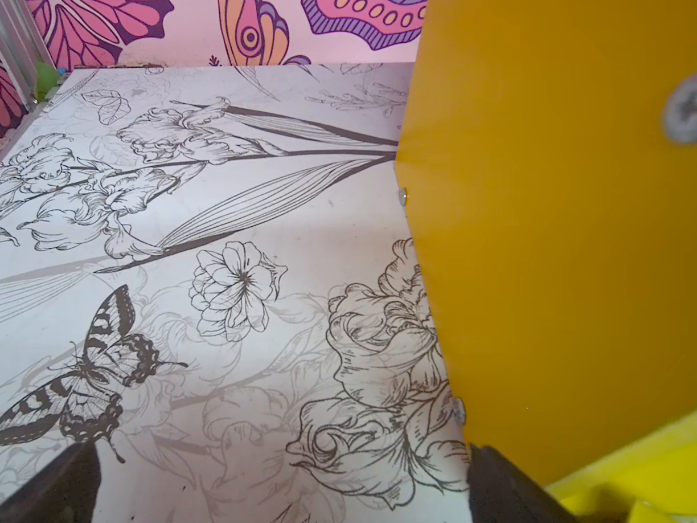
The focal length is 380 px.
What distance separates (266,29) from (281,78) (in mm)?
67

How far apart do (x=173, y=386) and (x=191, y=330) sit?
29 millimetres

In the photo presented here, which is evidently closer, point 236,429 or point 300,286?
point 236,429

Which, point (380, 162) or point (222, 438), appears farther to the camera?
point (380, 162)

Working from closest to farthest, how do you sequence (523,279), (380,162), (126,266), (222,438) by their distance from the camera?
(523,279), (222,438), (126,266), (380,162)

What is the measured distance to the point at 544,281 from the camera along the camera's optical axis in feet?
0.40

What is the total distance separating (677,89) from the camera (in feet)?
0.26

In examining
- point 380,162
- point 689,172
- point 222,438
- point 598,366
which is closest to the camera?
point 689,172

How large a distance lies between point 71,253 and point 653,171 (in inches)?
10.52

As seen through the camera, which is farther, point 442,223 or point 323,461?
point 442,223

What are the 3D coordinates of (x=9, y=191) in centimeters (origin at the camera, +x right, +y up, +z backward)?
(-25.0, 4.8, -24.4)

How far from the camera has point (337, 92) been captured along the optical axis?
35.1 cm

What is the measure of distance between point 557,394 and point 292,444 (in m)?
0.10

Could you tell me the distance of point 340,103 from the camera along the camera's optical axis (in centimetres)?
33.8

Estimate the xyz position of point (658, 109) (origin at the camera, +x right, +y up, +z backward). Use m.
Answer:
(0.058, 0.028, -0.084)

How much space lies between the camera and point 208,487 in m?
0.15

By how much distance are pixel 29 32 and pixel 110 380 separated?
40.1 cm

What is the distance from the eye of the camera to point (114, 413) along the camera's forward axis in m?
0.16

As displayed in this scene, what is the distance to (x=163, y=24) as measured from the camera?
14.54 inches

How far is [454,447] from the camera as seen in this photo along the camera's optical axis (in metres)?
0.17

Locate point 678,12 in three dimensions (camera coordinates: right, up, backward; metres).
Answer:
(0.059, 0.042, -0.080)

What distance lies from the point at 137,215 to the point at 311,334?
14.5cm

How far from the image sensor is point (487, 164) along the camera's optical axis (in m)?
0.15
